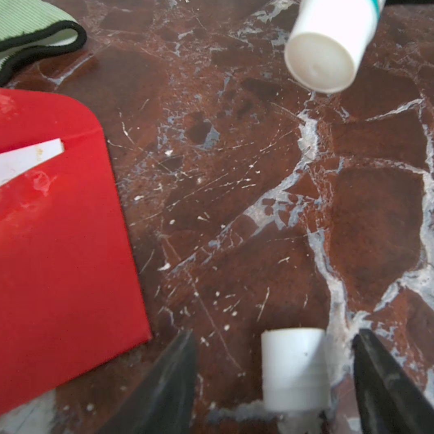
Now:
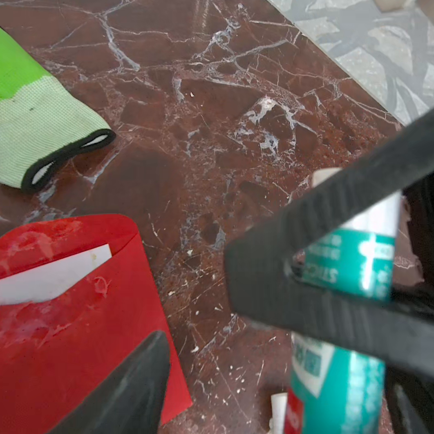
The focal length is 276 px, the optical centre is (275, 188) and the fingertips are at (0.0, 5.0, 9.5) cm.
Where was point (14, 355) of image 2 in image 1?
out of view
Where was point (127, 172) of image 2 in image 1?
[100, 73]
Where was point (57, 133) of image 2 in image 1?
[17, 32]
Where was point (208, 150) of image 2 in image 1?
[202, 49]
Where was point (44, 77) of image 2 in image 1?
out of view
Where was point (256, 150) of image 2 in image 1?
[266, 47]
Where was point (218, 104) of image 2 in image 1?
[219, 7]
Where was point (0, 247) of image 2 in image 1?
out of view
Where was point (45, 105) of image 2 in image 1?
[10, 10]
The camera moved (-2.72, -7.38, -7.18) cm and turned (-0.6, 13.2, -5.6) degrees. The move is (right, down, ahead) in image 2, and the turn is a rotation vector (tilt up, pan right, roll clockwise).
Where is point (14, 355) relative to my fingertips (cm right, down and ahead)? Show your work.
Match in image 1: out of view, so can't triangulate
Estimated depth ≈ 14.6 cm
Right of the camera ≈ -13.9 cm
Down from the camera ≈ 8.3 cm
From the fingertips = (right, down, depth) - fingertips = (-13.9, 8.3, 14.6) - (0.0, 5.0, 9.5) = (-13.9, 3.3, 5.1) cm
Between the fingers? no
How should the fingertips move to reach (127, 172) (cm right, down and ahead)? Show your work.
Match in image 1: (100, 73)
Lens distortion: small
Corrected for the turn = (100, 73) rotated by (0.6, -13.2, 5.6) degrees = (8, 23)
Parallax in y = 23 - 172 = -149 px
Pixels from centre = 23 - 188 = -165 px
Depth = (focal length × move down - pixels from centre × move ahead) / parallax = (276 × (-7.38) - (-165) × (-7.18)) / (-149) = (-2036.88 - 1184.7) / (-149) = -3221.58 / (-149) = 21.6 cm
Right of the camera = (x - centre x) × depth / focal length = (127 - 275) × 21.6 / 276 = -11.6 cm
Down from the camera = (y - centre y) × depth / focal length = (172 - 188) × 21.6 / 276 = -1.3 cm
From the fingertips = (right, down, depth) - fingertips = (-11.6, -1.3, 21.6) - (0.0, 5.0, 9.5) = (-11.6, -6.3, 12.1) cm
Between the fingers? no
